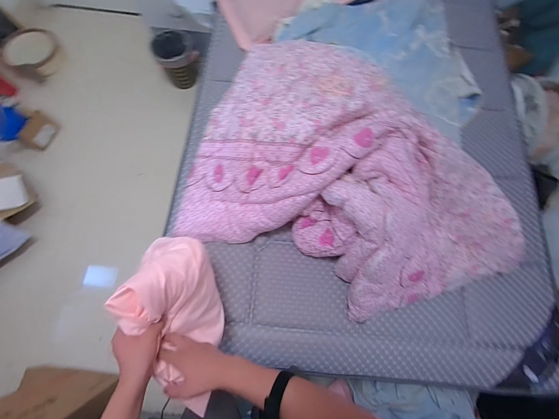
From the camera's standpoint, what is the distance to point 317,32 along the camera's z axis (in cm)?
108.2

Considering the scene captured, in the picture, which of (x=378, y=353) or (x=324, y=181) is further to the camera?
(x=378, y=353)

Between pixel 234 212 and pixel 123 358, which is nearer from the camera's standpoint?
pixel 123 358

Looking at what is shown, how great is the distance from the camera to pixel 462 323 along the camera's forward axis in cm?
89.6

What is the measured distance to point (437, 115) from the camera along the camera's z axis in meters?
1.05

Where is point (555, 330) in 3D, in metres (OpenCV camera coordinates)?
(1.030, 0.451, 0.906)

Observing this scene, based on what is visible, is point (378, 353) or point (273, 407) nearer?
point (273, 407)

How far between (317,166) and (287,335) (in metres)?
0.57

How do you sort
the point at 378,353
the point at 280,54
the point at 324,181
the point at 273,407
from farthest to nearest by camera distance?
the point at 280,54
the point at 378,353
the point at 324,181
the point at 273,407

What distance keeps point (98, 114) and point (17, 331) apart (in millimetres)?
1334

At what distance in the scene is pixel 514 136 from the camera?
1.05 m

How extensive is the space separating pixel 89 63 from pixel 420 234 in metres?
2.08

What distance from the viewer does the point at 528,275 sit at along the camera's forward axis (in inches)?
37.58

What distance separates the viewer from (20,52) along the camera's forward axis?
150.9 cm

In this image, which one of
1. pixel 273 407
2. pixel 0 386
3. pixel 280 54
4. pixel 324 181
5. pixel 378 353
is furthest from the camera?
pixel 0 386

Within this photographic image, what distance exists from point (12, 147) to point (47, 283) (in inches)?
32.60

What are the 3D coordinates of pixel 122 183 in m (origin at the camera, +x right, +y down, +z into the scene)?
(-1.057, -0.174, 1.630)

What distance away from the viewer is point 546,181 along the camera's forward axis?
133.9 centimetres

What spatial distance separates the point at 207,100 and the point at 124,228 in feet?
3.62

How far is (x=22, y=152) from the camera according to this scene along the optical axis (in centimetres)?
145.0

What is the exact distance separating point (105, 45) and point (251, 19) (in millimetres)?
1003

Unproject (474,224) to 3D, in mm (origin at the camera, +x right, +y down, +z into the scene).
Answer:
(734, 56, 911)

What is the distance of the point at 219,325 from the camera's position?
0.65 m
